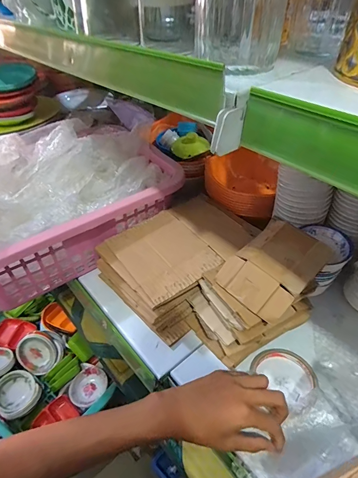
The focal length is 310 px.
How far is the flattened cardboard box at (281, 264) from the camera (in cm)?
41.7
